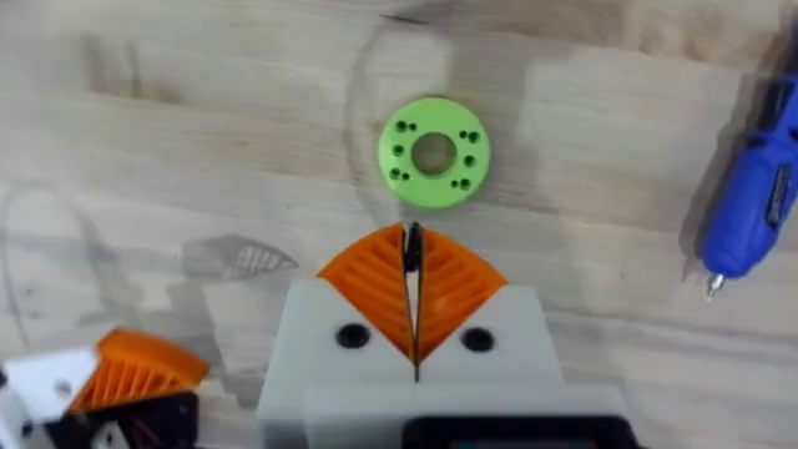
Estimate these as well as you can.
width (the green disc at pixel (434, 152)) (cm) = 8.8
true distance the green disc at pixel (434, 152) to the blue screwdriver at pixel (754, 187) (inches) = 9.6
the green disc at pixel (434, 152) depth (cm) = 37.9
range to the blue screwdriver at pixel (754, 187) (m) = 0.343
